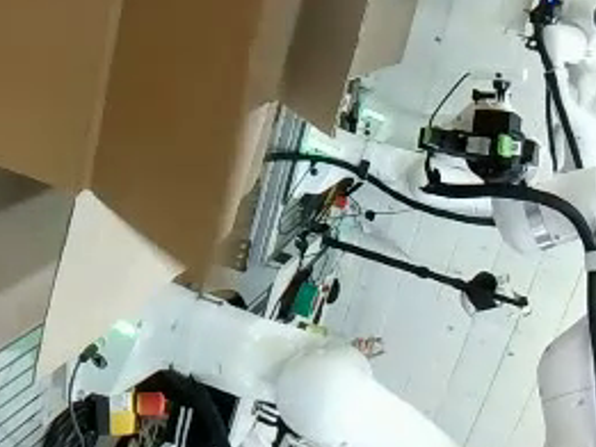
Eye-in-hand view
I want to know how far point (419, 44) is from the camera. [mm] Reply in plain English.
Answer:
Point (419, 44) appears at a camera distance of 3387 millimetres.
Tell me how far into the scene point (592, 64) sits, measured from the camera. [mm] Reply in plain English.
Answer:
Looking through the camera, point (592, 64) is about 1933 millimetres away.
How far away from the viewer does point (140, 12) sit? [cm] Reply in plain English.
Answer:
The camera is separated from point (140, 12) by 37.6 centimetres.
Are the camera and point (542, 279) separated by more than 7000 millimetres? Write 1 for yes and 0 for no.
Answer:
0
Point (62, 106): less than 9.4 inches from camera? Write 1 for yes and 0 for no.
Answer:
0
